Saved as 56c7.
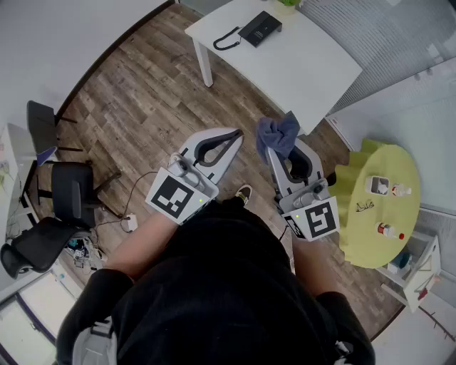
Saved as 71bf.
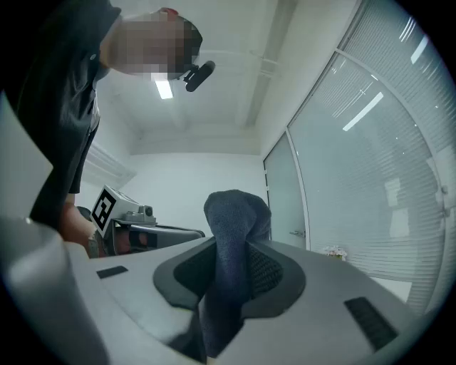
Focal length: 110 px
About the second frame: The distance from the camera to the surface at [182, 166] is 2.03 m.
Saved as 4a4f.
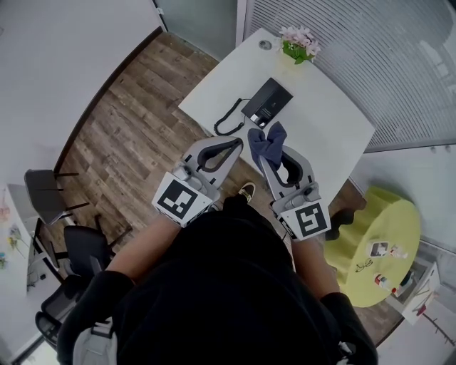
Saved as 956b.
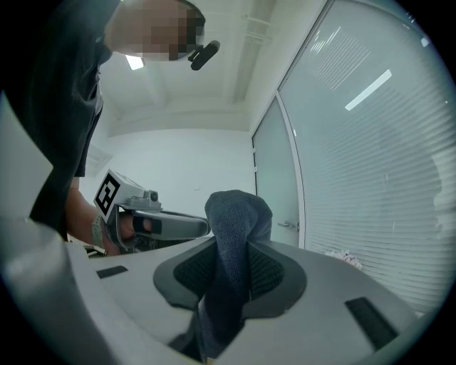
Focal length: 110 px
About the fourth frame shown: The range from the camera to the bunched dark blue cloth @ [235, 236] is 0.10 m.
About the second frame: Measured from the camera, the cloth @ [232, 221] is 0.10 m away.
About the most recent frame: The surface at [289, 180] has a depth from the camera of 0.86 m.
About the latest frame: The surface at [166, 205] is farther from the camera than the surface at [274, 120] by 0.38 m.
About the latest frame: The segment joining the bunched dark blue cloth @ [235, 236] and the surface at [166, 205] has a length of 1.67 m.
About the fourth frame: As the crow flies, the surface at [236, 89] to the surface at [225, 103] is 0.37 m.
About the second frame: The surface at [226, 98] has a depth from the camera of 1.92 m.
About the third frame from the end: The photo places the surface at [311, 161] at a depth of 0.90 m.
